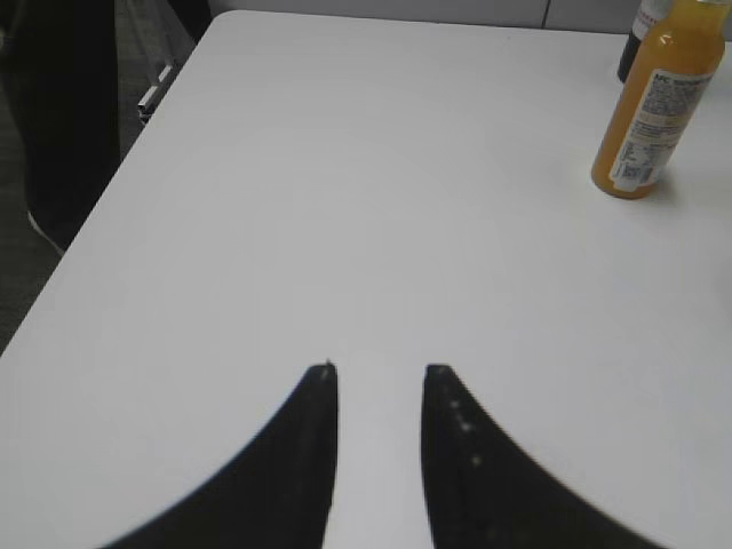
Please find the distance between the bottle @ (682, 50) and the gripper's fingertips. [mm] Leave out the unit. 379
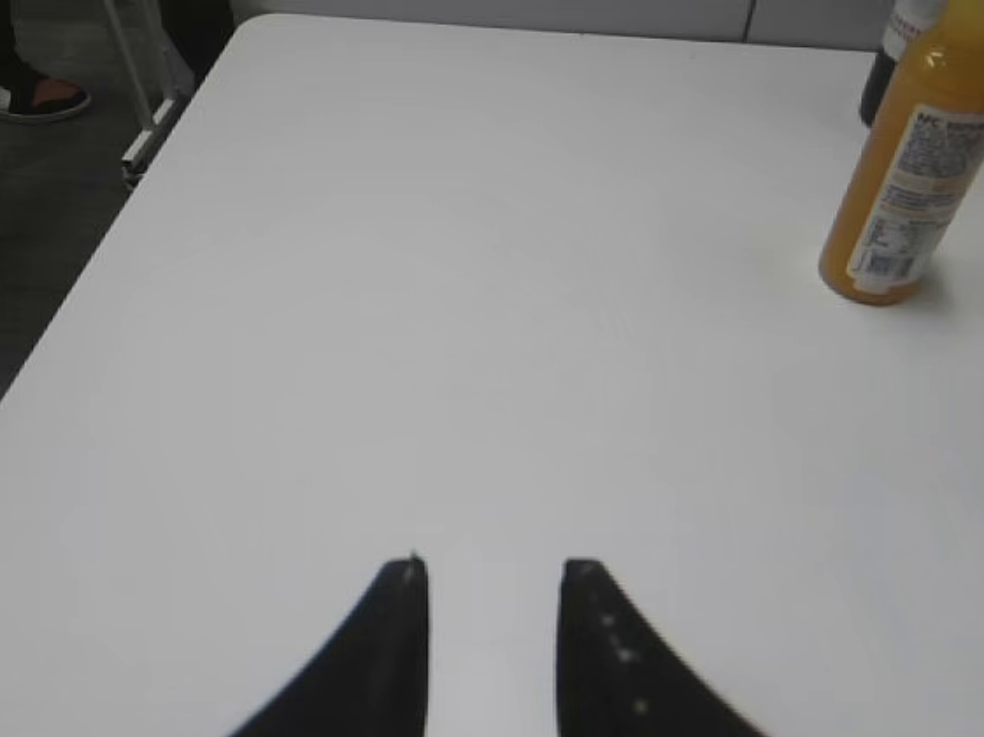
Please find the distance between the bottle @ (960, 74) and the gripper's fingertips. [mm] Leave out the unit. 379
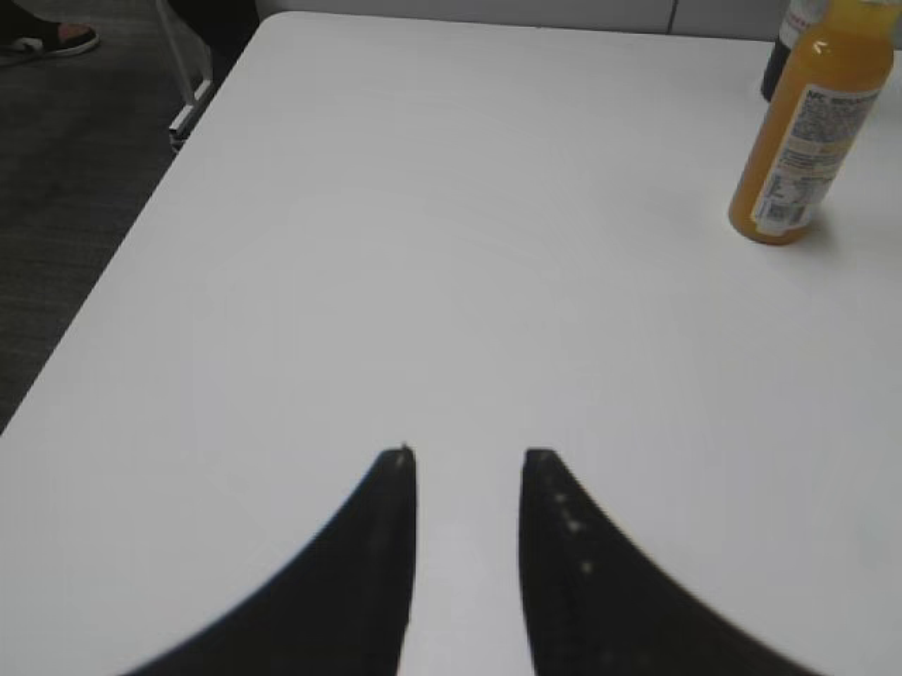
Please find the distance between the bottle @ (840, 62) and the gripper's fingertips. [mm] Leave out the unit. 379
